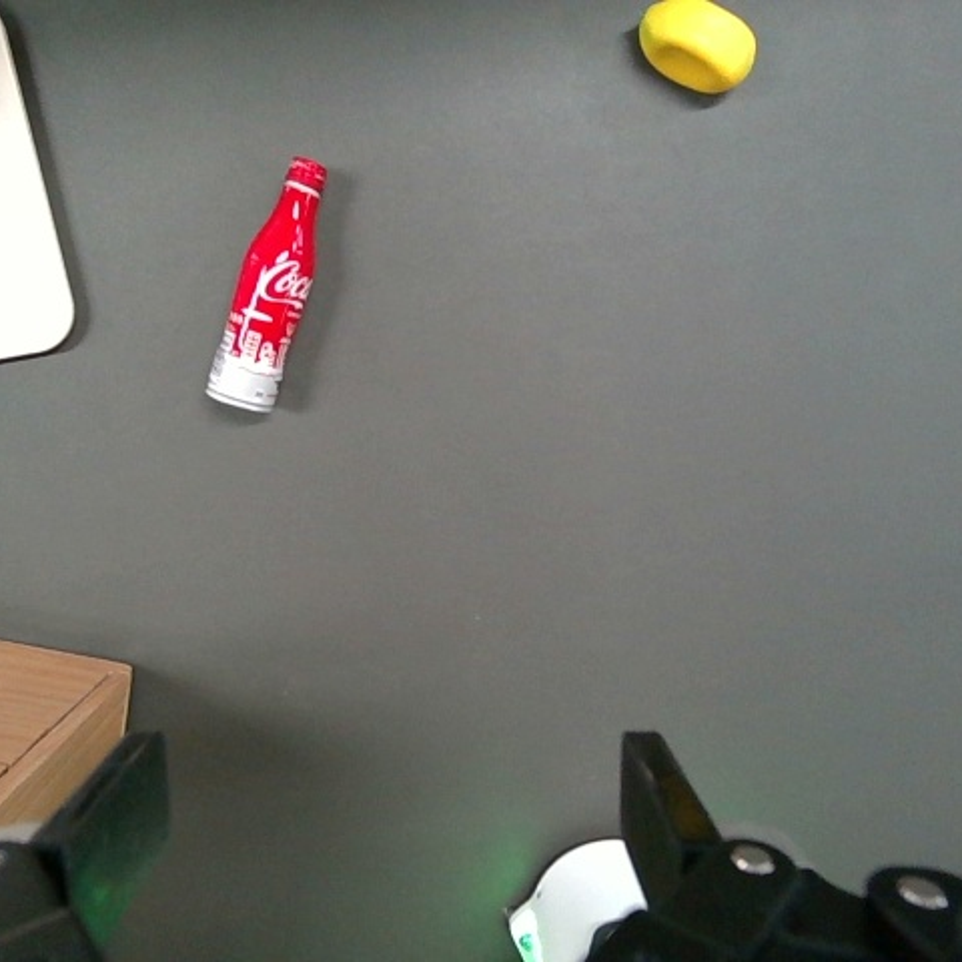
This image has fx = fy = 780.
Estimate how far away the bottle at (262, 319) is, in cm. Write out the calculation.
True span ≈ 18.8 cm
Opposite edges: (236, 408), (311, 159)
Span in pixels = √((311 - 236)² + (408 - 159)²) = 260 px
Distance = focal length × true span / span in pixels = 780 × 18.8 / 260 = 56.4 cm
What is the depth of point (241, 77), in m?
0.58
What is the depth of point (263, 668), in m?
0.66
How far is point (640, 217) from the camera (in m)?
0.59
